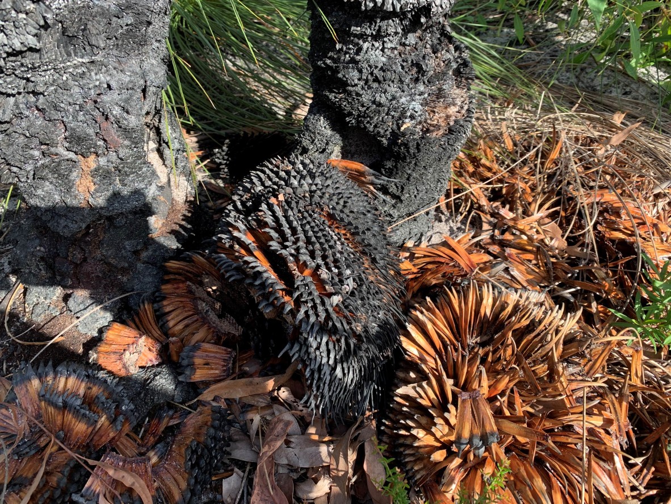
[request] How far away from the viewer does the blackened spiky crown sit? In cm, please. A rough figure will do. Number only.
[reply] 68
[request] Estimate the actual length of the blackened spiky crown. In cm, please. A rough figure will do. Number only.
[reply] 30
